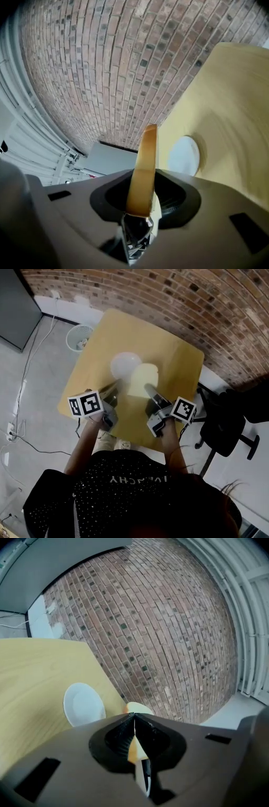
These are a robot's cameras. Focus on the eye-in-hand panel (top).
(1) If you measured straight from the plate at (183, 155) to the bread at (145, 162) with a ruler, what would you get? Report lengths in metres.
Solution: approximately 0.210 m
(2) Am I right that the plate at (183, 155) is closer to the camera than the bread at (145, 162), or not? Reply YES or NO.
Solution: NO
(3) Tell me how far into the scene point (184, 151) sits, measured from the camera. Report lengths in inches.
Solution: approximately 9.4 in
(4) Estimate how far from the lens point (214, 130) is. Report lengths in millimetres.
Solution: approximately 143 mm
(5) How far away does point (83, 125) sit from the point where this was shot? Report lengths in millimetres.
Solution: approximately 1222 mm
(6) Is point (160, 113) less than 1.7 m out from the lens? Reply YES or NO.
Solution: YES
